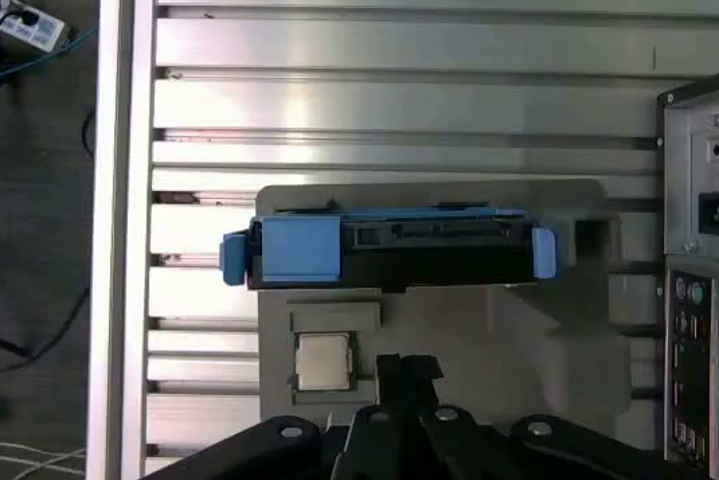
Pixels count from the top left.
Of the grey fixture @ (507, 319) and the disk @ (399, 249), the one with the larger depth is the grey fixture.
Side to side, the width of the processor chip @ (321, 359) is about 0.03 metres.
